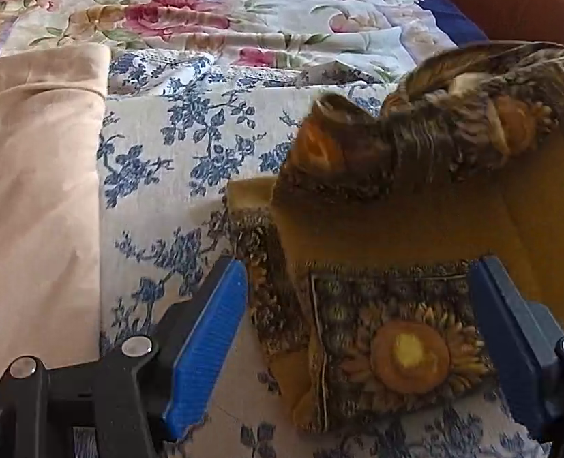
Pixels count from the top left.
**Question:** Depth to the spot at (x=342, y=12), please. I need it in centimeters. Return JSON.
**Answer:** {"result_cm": 100.0}

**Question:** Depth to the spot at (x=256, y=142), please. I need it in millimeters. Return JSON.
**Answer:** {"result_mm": 293}

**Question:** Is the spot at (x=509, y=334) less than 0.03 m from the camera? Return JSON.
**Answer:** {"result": false}

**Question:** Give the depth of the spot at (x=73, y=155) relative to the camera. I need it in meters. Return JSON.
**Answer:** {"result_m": 0.227}

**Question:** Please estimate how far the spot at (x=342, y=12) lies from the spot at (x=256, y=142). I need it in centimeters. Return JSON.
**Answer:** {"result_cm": 88.7}

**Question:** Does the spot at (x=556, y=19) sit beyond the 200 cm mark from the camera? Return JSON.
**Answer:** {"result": false}

